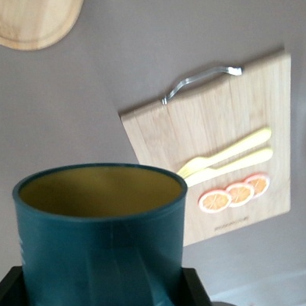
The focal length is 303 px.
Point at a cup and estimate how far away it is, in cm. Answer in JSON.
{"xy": [102, 257], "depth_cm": 10.5}
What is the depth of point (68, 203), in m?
0.16
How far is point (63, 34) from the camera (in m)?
0.35
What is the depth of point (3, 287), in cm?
13.0
